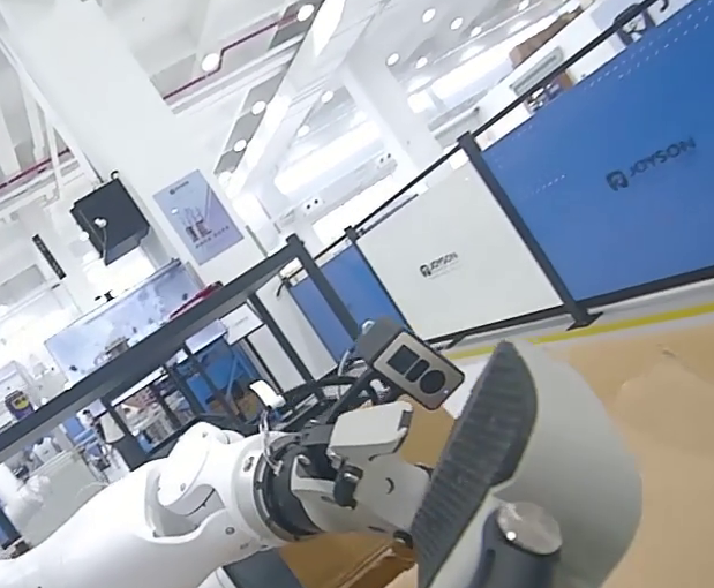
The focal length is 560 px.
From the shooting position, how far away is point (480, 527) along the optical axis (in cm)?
8.2

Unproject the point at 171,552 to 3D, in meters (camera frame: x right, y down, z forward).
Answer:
(-0.139, 0.198, 0.398)

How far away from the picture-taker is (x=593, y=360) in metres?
0.54

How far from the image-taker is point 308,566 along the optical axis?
52.6 cm

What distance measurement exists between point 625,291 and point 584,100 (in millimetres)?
930

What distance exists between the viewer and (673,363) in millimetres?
464

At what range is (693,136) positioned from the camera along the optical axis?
8.125 feet

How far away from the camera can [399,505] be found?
309mm

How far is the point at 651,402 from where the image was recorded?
0.46 meters

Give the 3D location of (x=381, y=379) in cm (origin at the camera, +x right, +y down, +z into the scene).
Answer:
(1.3, 5.9, 38.5)

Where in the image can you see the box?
(711, 520)

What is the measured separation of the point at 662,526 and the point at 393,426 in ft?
0.66

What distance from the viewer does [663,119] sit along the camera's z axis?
2.52 m
